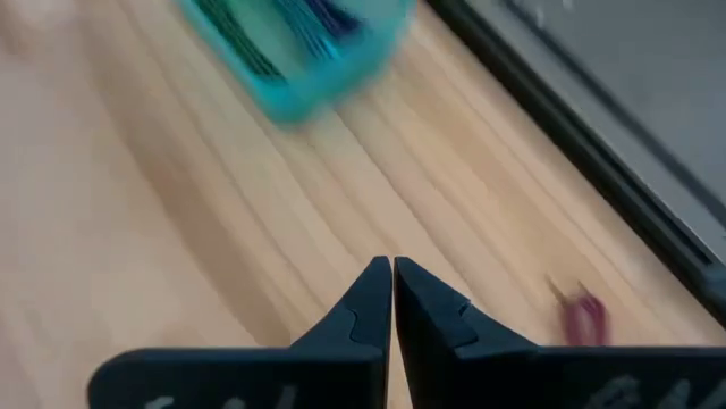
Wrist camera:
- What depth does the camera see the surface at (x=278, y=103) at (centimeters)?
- 25.7 cm
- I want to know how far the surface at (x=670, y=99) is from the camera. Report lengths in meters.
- 0.340 m
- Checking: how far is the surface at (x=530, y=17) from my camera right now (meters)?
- 0.349 m
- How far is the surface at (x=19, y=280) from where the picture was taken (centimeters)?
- 23.3 cm
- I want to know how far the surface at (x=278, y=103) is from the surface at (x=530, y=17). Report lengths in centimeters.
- 26.2 cm
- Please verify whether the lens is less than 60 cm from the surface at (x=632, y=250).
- yes
